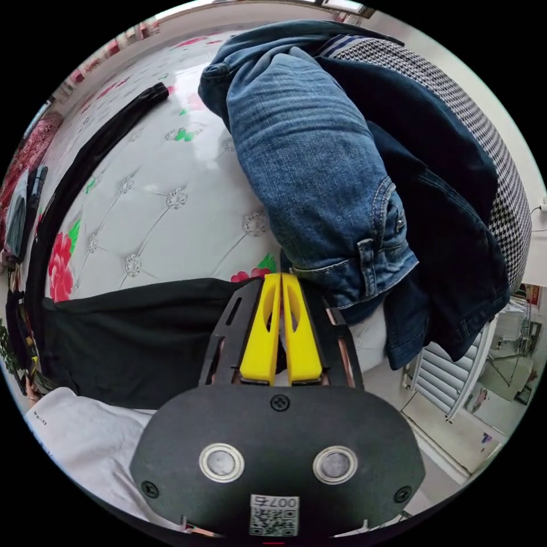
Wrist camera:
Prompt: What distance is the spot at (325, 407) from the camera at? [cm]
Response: 4.2 centimeters

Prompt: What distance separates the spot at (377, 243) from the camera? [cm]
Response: 11.3 centimeters

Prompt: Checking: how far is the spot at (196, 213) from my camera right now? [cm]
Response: 20.4 centimeters

